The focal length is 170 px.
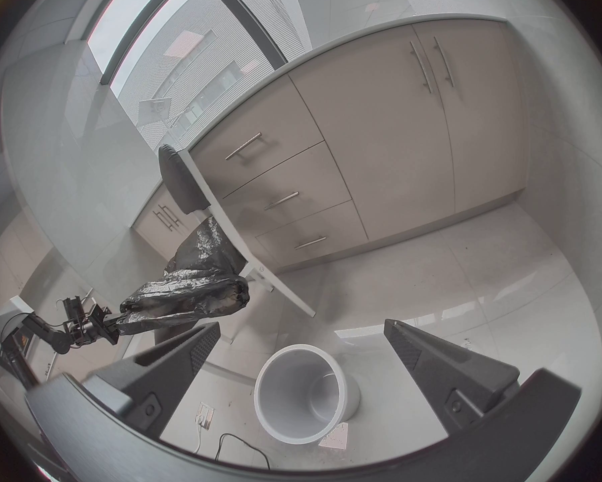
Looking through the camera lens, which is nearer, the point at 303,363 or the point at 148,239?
the point at 303,363

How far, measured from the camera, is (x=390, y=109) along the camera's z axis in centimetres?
37.2

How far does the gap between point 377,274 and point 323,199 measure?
392 millimetres

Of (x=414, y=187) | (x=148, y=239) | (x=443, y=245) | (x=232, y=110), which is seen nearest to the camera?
(x=232, y=110)

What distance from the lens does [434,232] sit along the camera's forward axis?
2.204 ft

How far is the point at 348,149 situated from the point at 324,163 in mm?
85

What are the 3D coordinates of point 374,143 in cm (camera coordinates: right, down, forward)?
(21.9, -28.5, 44.5)

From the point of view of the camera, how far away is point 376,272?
2.333ft

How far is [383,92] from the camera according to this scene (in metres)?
0.346

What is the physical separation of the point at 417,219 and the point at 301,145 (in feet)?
1.657

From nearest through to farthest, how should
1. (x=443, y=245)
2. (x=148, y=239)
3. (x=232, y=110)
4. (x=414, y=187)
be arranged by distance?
(x=232, y=110), (x=414, y=187), (x=443, y=245), (x=148, y=239)

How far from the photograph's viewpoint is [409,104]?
350 millimetres

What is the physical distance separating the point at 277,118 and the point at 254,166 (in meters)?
0.176

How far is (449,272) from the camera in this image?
0.525m

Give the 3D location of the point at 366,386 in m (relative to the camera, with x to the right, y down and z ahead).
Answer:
(0.204, 0.450, 0.423)

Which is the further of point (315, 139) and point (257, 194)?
point (257, 194)

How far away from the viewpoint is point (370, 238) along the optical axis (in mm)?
689

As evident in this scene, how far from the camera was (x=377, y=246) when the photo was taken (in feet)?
2.570

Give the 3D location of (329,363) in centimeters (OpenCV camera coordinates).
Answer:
(6.3, 26.5, 32.8)

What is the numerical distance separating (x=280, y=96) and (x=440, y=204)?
0.651m

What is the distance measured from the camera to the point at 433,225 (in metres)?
0.651

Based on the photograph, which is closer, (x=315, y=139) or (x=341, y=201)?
(x=315, y=139)

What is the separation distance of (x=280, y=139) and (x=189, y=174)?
11.15 inches
